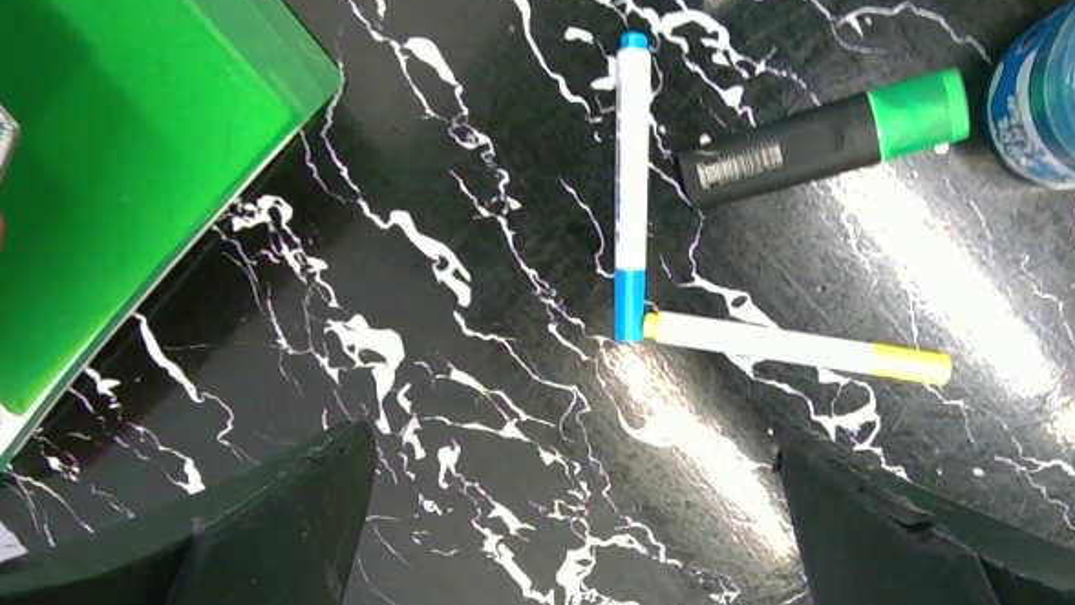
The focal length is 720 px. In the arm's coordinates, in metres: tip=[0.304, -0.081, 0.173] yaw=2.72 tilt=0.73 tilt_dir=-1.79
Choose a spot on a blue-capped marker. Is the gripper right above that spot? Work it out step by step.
Blue-capped marker: at (631, 194)
Going straight down, the gripper lands at: (647, 338)
Error right in the image: about -0.007 m
Error up in the image: about 0.059 m
Image right, in the arm's axes = (cos(yaw), sin(yaw)) = (cos(2.72), sin(2.72)) = (-0.912, 0.409)
Image up, in the arm's axes = (-sin(yaw), cos(yaw)) = (-0.409, -0.912)
Move = error right * image right + error up * image up = -0.007 * (-0.912, 0.409) + 0.059 * (-0.409, -0.912) = (-0.018, -0.057) m
Target = tip + move = (0.304, -0.081) + (-0.018, -0.057) = (0.286, -0.138) m
Distance to move = sqrt((-0.018)^2 + (-0.057)^2) = 0.060 m
Lined up (within 0.02 m)? 0.060 >= 0.02, so no
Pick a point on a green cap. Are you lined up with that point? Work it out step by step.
Green cap: at (920, 112)
Going straight down, the gripper lands at: (647, 338)
Error right in the image: about 0.099 m
Error up in the image: about 0.089 m
Image right, in the arm's axes = (cos(yaw), sin(yaw)) = (cos(2.72), sin(2.72)) = (-0.912, 0.409)
Image up, in the arm's axes = (-sin(yaw), cos(yaw)) = (-0.409, -0.912)
Move = error right * image right + error up * image up = 0.099 * (-0.912, 0.409) + 0.089 * (-0.409, -0.912) = (-0.127, -0.041) m
Target = tip + move = (0.304, -0.081) + (-0.127, -0.041) = (0.177, -0.122) m
Distance to move = sqrt((-0.127)^2 + (-0.041)^2) = 0.133 m
Lined up (within 0.02 m)? 0.133 >= 0.02, so no
